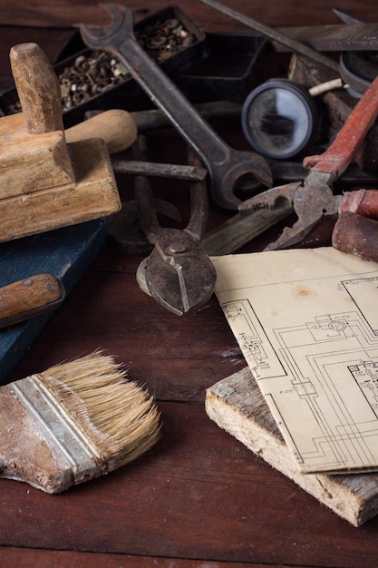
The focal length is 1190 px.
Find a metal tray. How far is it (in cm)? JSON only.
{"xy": [226, 68], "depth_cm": 115.7}
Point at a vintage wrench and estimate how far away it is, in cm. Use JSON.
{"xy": [178, 109], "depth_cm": 102.7}
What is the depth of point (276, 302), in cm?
86.8
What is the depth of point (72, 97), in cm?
108.7
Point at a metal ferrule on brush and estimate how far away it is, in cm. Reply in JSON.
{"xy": [60, 430], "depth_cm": 78.2}
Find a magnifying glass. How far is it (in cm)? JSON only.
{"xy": [280, 119], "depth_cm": 102.1}
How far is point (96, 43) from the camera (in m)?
1.059
